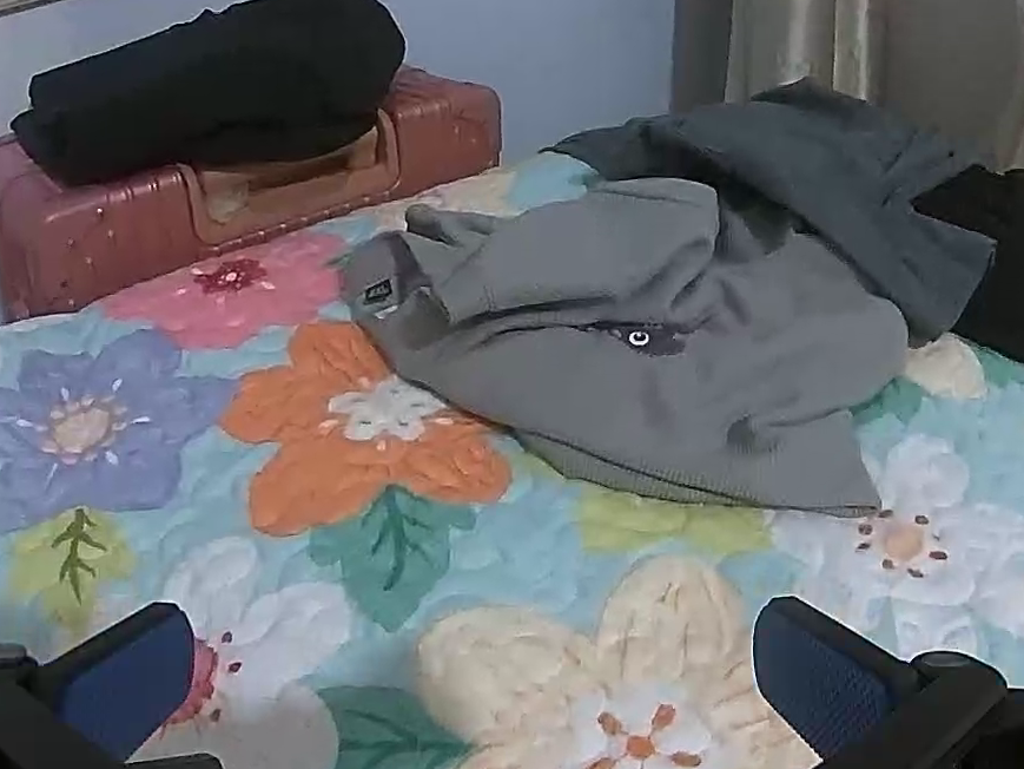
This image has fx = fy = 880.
Estimate the distance that separates the grey shirt located at (673,343) and the flowered quilt located at (450,648).

20.5 cm.

what depth is the grey shirt located at (673,343) at

44.2 cm.

Estimate depth: the flowered quilt.

32.1 cm.

Length of the grey shirt located at (673,343)?

31.9 cm.

